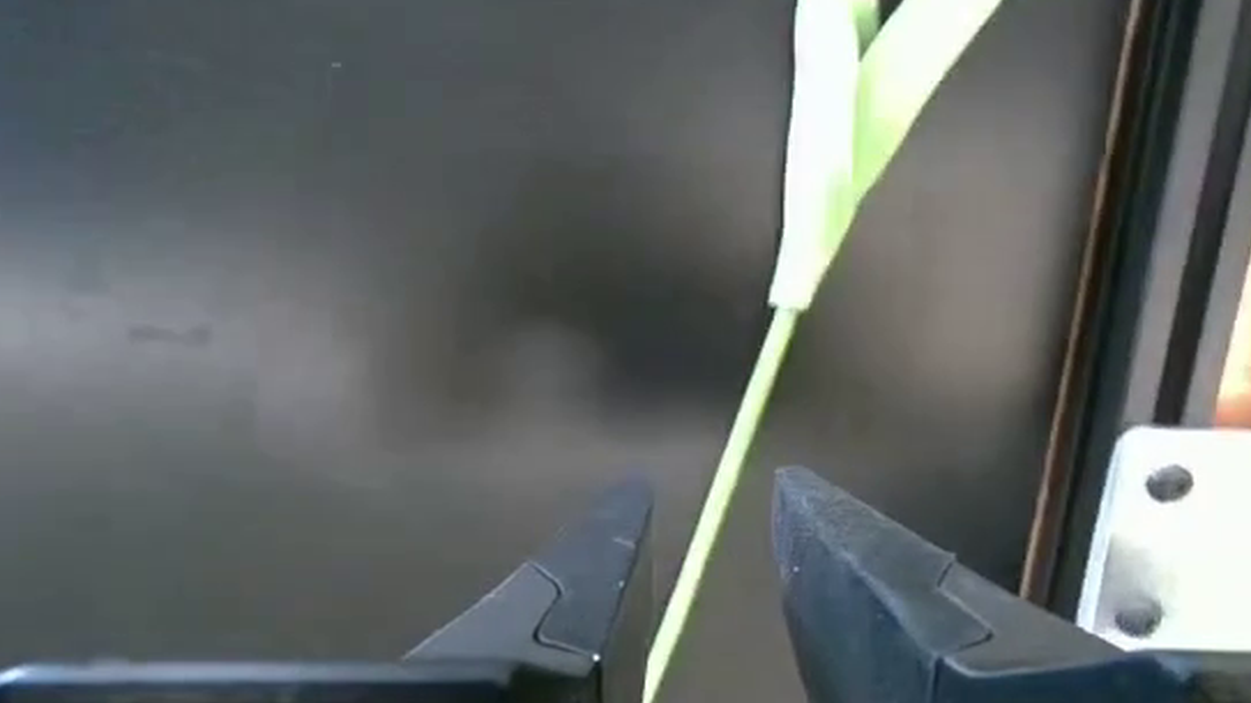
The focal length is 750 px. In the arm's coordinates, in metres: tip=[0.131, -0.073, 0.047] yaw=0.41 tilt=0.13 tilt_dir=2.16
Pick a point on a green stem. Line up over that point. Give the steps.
Green stem: at (738, 441)
Spot straight below the gripper: (713, 398)
Gap right in the image ≈ 0.007 m
Gap up in the image ≈ -0.009 m
Image right, in the arm's axes = (cos(yaw), sin(yaw)) = (cos(0.41), sin(0.41)) = (0.917, 0.399)
Image up, in the arm's axes = (-sin(yaw), cos(yaw)) = (-0.399, 0.917)
Move = gap right × image right + gap up × image up = 0.007 × (0.917, 0.399) + (-0.009) × (-0.399, 0.917) = (0.010, -0.005) m
Goal = tip + move = (0.131, -0.073) + (0.010, -0.005) = (0.141, -0.078) m
Length of the move = √(0.010² + (-0.005)²) = 0.011 m
Lined up before the move (within 0.02 m)? 0.011 < 0.02, so yes
